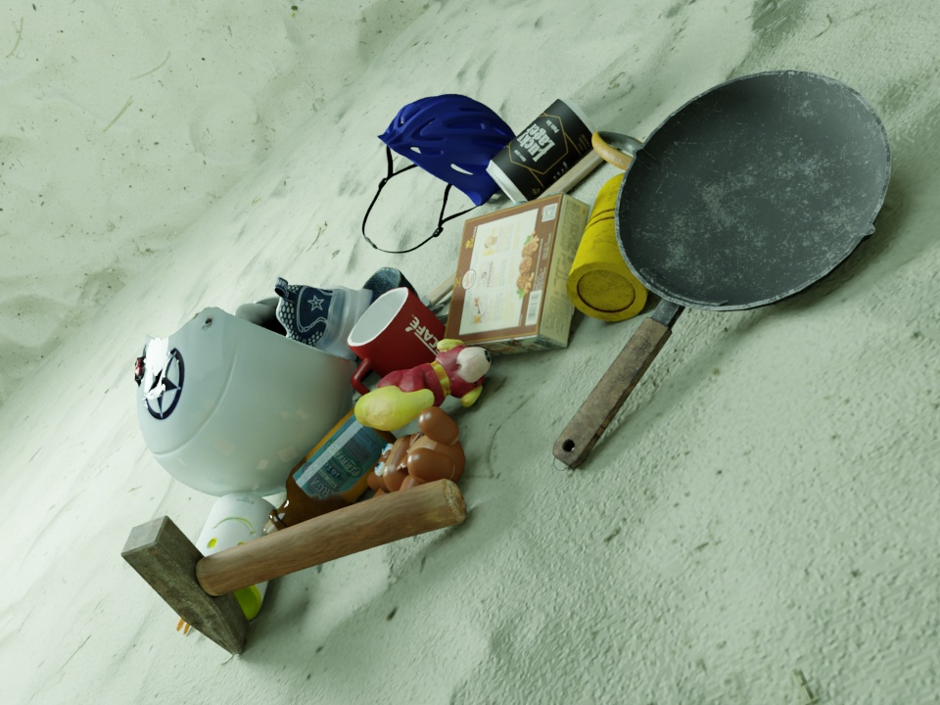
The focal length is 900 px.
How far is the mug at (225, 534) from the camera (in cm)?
91.3
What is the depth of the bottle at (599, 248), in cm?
81.9
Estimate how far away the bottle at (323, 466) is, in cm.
89.9
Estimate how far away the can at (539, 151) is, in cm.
110.4
